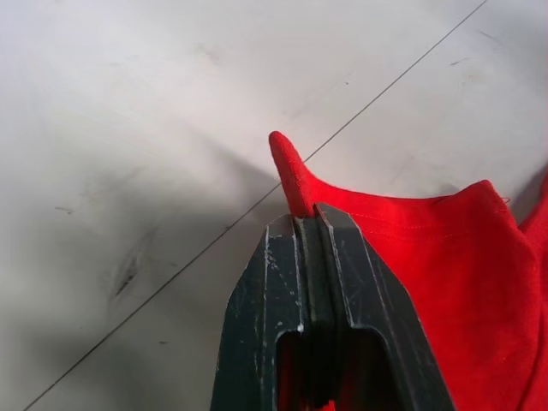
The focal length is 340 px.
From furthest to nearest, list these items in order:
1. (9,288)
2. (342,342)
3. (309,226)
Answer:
(9,288) → (309,226) → (342,342)

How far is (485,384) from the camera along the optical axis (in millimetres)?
92

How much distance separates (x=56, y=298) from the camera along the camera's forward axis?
0.350 ft

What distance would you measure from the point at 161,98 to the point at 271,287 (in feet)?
0.44

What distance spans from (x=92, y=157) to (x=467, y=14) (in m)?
0.28

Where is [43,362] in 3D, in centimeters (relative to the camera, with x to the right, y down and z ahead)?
(-6.7, 4.6, 9.6)

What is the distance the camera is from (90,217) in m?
0.12

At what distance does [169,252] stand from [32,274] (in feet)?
0.14

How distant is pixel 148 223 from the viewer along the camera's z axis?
4.93 inches

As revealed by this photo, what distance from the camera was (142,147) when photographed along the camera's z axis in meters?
0.14

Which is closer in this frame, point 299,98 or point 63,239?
point 63,239

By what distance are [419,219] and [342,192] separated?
3.2cm

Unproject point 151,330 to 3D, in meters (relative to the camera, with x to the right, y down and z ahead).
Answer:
(-0.040, 0.040, 0.108)

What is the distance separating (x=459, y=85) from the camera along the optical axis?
0.20m

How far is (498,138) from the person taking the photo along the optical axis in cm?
17.7

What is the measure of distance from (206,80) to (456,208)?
0.13 m

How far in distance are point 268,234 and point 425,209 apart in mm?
93

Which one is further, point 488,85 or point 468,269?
point 488,85

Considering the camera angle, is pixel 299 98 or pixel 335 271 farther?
pixel 299 98

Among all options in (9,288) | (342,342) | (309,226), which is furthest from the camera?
(9,288)

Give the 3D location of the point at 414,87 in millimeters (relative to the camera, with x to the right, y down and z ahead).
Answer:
(81, -68, 194)

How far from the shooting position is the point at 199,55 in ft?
0.60

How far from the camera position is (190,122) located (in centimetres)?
15.6
